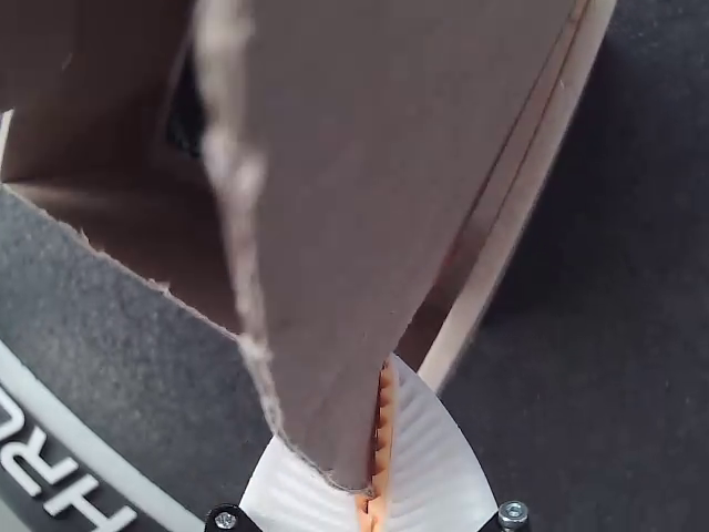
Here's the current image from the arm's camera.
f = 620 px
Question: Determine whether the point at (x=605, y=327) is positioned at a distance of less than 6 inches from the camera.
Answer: no

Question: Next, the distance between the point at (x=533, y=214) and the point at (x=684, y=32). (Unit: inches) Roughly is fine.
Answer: 4 inches

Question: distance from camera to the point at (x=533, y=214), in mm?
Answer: 210 millimetres

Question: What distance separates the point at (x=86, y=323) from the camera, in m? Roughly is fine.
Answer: 0.30 metres

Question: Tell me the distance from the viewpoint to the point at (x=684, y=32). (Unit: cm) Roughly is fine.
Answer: 18 centimetres

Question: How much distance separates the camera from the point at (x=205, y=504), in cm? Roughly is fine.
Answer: 30 centimetres

